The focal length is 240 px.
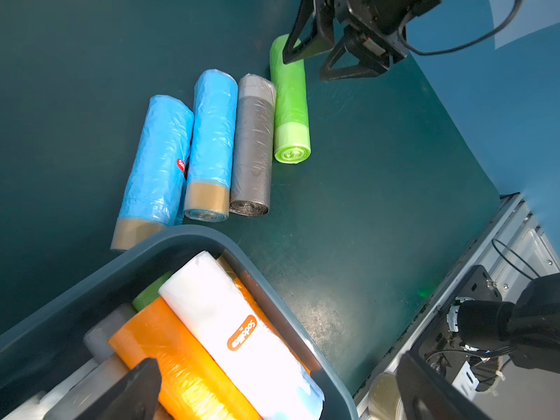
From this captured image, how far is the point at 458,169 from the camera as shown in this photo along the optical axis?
1.458ft

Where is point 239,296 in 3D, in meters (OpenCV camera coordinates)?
(-0.031, 0.063, 0.176)

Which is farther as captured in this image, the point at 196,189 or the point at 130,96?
the point at 130,96

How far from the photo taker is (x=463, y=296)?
36.2cm

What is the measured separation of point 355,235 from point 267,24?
1.032 ft

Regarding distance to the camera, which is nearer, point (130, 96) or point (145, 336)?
point (145, 336)

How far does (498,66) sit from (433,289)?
1.138 ft

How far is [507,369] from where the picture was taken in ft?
1.23

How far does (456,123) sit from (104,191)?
58.2 centimetres

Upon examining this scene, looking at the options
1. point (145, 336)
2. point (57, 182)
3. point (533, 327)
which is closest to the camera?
point (145, 336)

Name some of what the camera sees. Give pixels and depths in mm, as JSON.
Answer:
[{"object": "blue roll", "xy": [159, 156], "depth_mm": 224}, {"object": "red sticker", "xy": [180, 165], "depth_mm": 232}, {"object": "white roll", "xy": [209, 298], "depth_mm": 163}, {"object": "storage box", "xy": [176, 235], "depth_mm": 177}, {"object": "orange label", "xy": [242, 333], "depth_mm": 164}]

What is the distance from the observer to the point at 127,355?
0.485 ft

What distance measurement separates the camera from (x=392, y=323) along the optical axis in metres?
0.32

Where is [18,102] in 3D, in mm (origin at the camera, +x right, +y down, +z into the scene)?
(-249, -97, 225)

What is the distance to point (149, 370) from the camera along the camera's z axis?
82mm

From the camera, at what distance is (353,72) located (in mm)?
252

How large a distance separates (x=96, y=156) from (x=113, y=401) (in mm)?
242

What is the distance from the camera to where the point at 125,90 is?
0.863 feet
